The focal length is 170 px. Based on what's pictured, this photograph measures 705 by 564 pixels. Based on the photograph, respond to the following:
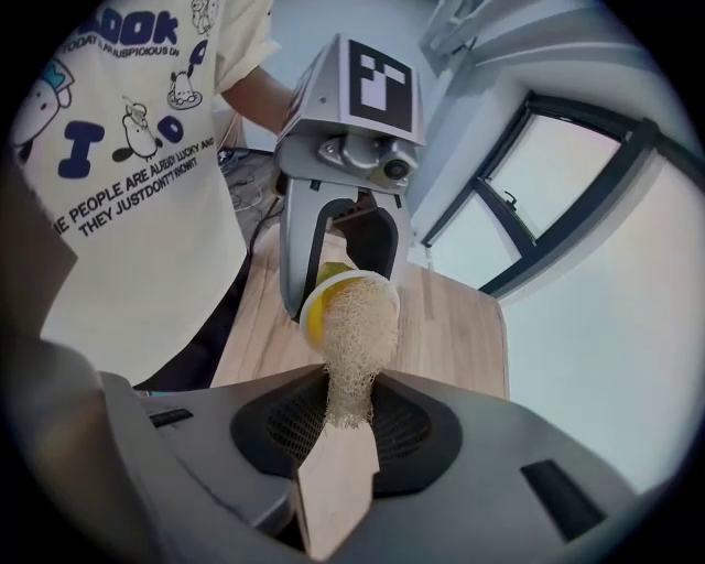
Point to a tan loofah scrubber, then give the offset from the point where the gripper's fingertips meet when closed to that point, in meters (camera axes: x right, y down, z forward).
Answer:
(355, 347), offset (0.009, -0.015, -0.015)

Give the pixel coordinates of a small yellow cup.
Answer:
[321,304]

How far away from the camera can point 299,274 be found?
0.100 m

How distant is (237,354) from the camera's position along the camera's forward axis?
22.3 centimetres

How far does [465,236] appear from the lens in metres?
1.093

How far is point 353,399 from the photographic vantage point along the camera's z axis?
0.078 meters

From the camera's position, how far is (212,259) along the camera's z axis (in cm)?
18.8

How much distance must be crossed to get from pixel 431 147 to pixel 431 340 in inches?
71.57

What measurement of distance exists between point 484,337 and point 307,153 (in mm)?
540

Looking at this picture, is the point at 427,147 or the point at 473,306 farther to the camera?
the point at 427,147

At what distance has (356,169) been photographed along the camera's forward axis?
3.77 inches

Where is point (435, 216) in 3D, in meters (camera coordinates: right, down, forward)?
(0.750, -0.582, 1.346)

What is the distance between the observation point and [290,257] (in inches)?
3.78

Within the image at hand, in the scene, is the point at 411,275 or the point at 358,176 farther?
the point at 411,275

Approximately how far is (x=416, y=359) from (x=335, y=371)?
272mm

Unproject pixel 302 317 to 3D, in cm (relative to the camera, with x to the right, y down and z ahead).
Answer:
(-3.1, 2.3, 10.0)

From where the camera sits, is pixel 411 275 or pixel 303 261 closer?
pixel 303 261

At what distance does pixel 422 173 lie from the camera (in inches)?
53.72

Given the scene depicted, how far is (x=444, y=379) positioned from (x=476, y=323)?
208 mm
